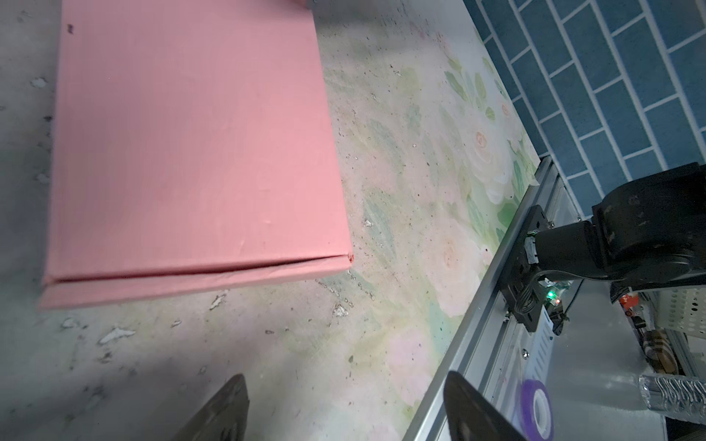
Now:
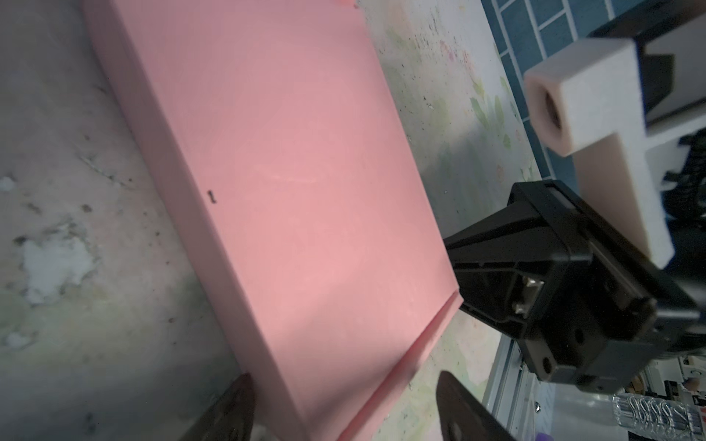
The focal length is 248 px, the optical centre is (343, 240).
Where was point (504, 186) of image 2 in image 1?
[486, 152]
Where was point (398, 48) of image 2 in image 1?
[363, 24]
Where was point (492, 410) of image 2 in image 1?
[469, 344]
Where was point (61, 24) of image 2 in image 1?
out of view
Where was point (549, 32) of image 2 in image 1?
[529, 12]
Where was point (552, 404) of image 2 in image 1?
[549, 361]
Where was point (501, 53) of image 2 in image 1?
[484, 37]
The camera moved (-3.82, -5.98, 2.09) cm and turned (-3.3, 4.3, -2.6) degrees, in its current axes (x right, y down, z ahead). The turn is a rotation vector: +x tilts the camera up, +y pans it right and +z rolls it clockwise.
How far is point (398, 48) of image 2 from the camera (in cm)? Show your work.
Same point in image 1: (363, 24)
Lens distortion: small, but non-square pixels can throw off triangulation
Depth ≈ 22.1 cm
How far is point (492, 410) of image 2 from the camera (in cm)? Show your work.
Same point in image 1: (469, 344)
Lens distortion: small, but non-square pixels can throw off triangulation
Depth ≈ 21.9 cm
